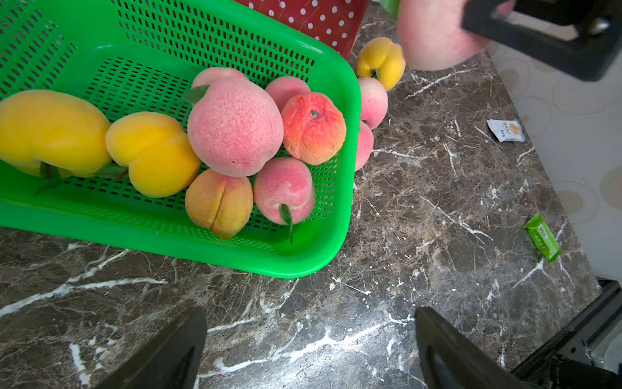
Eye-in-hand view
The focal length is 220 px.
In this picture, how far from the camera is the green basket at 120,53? About 290 millimeters
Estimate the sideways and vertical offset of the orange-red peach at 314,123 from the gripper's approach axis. Right by 6 millimeters, up by 49 millimeters
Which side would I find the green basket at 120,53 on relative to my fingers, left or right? Left
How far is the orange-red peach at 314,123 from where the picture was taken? About 215 millimeters
